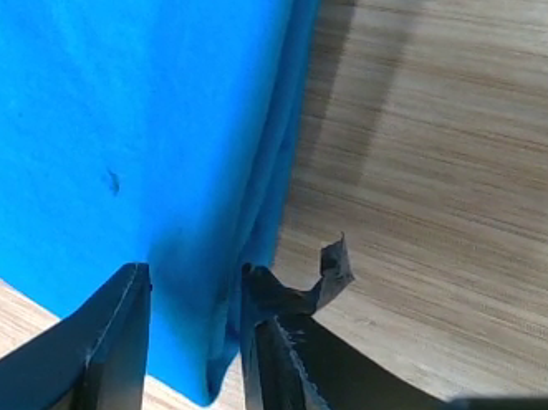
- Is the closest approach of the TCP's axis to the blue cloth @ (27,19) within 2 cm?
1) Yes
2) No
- 2) No
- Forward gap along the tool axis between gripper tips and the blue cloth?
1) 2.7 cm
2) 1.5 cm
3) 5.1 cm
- 3) 5.1 cm
